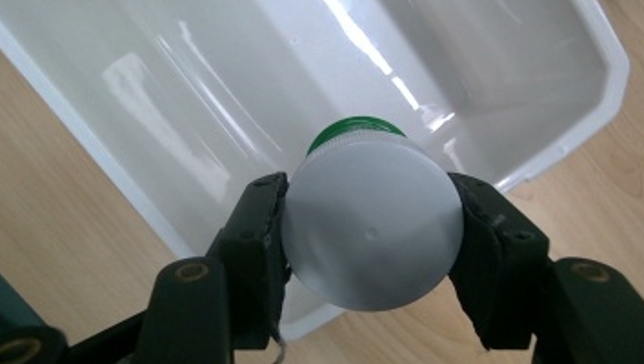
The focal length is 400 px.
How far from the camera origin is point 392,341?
296 millimetres

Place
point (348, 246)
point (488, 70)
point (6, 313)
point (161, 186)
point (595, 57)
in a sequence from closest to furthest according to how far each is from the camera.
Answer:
point (348, 246)
point (595, 57)
point (161, 186)
point (488, 70)
point (6, 313)

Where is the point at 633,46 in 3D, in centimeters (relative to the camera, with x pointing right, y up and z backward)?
(20.7, 9.0, -25.4)

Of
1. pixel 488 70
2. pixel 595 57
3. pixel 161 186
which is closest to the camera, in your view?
pixel 595 57

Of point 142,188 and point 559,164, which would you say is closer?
point 142,188

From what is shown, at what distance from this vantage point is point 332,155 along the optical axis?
87 mm

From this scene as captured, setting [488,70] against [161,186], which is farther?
[488,70]

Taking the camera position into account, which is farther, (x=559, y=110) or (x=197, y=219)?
(x=197, y=219)

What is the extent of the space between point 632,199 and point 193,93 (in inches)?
12.36

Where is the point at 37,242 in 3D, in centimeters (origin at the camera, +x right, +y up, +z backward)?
(-21.0, -4.5, -29.6)

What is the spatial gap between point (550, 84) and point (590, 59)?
3.1cm

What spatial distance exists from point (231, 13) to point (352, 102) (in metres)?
0.098

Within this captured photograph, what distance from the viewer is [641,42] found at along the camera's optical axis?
0.833ft

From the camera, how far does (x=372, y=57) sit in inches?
10.30

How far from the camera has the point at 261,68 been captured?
0.874 feet

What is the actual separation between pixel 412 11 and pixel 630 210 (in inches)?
8.15

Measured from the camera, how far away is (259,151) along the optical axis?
275 mm

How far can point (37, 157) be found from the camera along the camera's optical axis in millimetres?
285

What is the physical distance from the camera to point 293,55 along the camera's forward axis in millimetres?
264

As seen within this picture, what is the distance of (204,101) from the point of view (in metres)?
0.271

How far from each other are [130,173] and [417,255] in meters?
0.124

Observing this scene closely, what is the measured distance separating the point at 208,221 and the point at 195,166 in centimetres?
6.6

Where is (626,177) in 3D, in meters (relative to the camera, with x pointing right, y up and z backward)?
(0.213, 0.003, -0.268)
